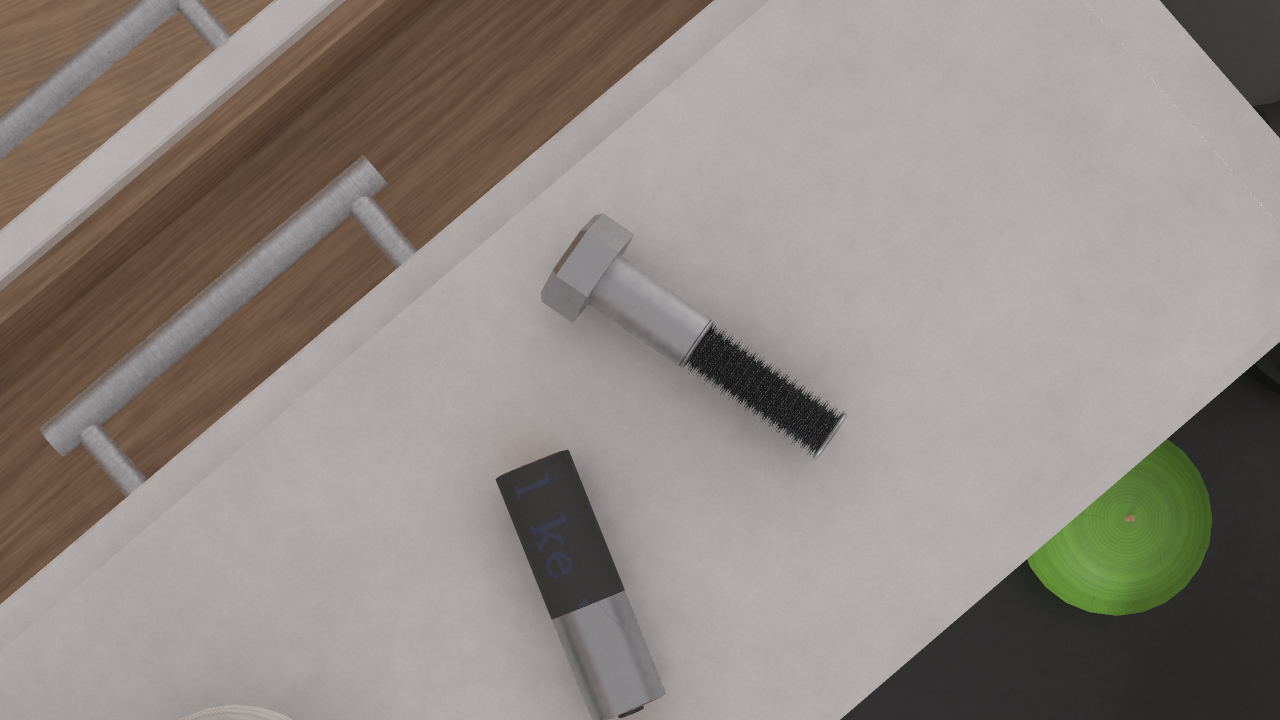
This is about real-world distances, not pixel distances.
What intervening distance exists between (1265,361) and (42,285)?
0.540m

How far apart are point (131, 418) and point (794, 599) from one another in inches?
11.01

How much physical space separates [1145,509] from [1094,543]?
0.024 meters

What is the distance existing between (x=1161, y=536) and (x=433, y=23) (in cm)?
39.0

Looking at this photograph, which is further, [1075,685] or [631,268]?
[1075,685]

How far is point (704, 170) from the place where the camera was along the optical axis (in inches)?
33.70

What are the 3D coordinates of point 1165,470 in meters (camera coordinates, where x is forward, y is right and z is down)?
(1.257, 0.209, 0.044)

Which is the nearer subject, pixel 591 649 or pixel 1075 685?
pixel 591 649

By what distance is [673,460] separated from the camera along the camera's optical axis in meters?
0.851

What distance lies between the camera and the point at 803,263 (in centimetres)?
85.5

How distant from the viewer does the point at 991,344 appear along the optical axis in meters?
0.853

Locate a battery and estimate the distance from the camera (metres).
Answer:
[581, 586], 0.828 metres

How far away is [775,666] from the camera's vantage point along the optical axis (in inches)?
33.39

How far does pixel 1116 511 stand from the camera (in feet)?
4.098

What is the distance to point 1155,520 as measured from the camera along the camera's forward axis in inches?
49.21

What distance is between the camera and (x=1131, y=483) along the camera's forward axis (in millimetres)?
1251

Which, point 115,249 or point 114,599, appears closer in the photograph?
point 114,599

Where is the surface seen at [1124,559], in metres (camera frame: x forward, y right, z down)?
(1.250, 0.191, 0.079)
